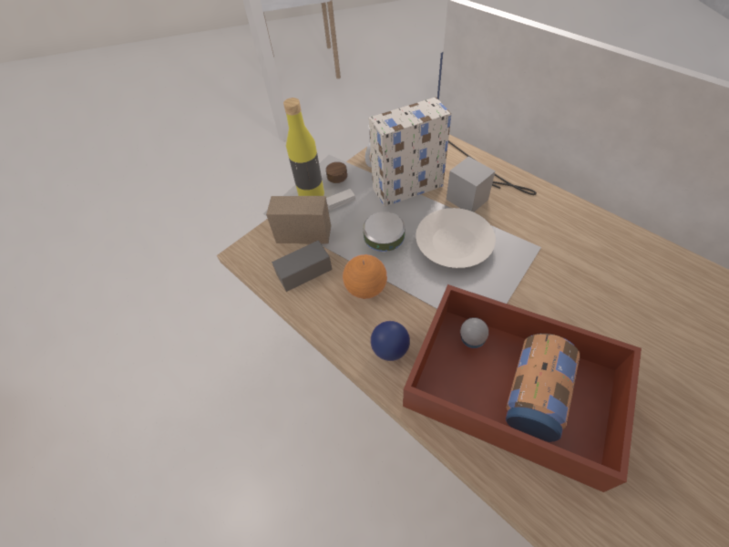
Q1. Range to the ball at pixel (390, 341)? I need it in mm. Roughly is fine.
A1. 689 mm

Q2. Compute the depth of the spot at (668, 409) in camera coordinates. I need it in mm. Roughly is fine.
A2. 662 mm

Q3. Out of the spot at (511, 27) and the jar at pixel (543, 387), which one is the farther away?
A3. the spot at (511, 27)

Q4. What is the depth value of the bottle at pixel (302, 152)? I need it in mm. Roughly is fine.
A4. 857 mm

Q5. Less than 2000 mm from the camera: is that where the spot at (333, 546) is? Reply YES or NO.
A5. YES

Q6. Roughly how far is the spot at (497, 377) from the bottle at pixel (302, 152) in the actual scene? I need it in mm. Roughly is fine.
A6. 554 mm

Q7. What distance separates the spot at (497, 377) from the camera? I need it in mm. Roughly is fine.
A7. 703 mm

